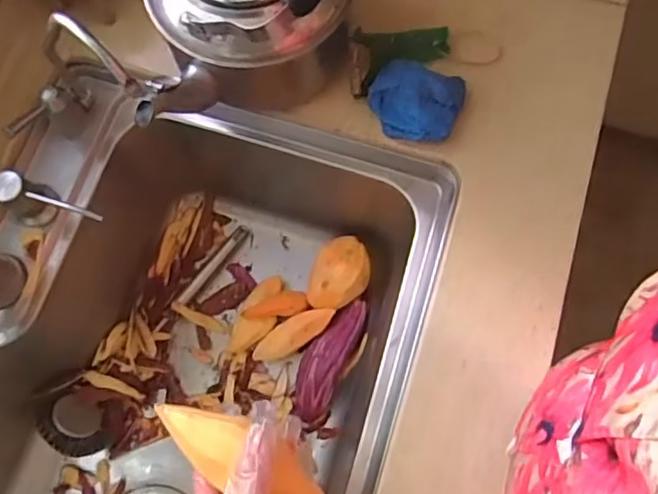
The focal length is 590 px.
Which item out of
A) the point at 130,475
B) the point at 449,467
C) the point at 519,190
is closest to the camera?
the point at 449,467

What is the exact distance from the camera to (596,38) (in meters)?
0.59

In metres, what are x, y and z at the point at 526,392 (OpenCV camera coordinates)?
(0.166, 0.122, 0.499)

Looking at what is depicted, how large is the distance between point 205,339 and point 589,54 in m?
0.54

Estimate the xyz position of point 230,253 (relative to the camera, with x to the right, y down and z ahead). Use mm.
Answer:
(-131, 8, 774)

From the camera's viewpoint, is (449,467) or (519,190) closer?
(449,467)

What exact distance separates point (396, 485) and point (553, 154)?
1.086 ft

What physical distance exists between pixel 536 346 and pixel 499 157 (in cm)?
17.8

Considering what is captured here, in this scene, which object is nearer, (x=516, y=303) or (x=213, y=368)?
(x=516, y=303)

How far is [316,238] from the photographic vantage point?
762 mm

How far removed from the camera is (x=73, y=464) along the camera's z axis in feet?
2.33

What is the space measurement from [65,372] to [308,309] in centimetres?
31.6

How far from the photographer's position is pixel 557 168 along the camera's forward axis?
55.1 cm

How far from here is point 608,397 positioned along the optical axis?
279 millimetres

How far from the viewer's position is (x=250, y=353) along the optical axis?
733mm

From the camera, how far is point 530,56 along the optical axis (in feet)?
1.92

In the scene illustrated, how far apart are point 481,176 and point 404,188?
78 mm

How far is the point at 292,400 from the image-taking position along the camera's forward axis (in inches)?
28.18

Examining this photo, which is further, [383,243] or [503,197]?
[383,243]

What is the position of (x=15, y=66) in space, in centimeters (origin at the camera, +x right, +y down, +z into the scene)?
(-31.8, -18.3, 58.6)

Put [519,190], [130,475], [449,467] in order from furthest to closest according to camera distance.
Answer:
[130,475]
[519,190]
[449,467]

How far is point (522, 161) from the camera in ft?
1.82

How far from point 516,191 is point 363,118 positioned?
16.0 cm
